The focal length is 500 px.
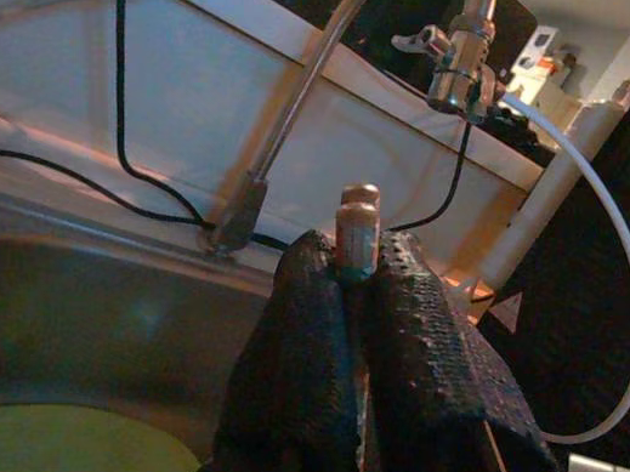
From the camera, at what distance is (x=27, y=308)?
0.373 meters

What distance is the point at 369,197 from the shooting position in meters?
0.082

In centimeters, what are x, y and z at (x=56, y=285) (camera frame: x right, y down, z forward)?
(-20.2, 3.9, 37.9)

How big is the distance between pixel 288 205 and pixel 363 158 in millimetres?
99

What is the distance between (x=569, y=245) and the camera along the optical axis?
50.3 centimetres

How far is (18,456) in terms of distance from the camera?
0.371 metres

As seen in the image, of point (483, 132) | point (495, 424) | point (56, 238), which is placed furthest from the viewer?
point (483, 132)

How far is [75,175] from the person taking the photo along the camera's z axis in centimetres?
43.1

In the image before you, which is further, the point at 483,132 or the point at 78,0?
the point at 483,132

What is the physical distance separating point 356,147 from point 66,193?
0.293 metres

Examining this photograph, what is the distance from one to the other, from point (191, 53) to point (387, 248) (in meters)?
0.397

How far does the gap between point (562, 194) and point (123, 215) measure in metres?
0.450

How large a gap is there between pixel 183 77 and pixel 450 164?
32.4 cm

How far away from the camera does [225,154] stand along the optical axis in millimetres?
490

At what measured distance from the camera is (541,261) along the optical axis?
52.4cm

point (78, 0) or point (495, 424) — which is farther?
point (78, 0)

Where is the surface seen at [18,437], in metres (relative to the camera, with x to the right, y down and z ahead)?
(-0.232, 0.158, 0.383)

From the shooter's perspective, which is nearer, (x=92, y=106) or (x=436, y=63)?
(x=436, y=63)

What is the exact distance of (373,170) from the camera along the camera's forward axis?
56.2cm

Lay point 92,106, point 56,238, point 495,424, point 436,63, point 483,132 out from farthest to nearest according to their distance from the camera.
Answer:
1. point 483,132
2. point 92,106
3. point 56,238
4. point 436,63
5. point 495,424

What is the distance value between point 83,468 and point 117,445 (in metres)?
0.035

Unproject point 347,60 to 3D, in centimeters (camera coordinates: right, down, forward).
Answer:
(3.1, -16.7, 46.4)

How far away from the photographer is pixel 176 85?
17.18 inches
